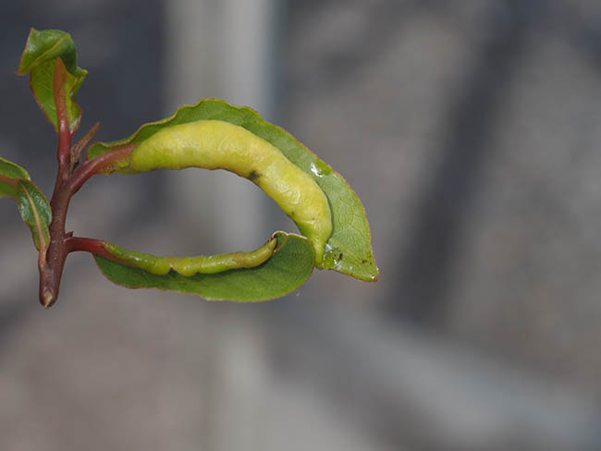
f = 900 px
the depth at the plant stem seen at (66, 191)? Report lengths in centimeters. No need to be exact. 15 cm.
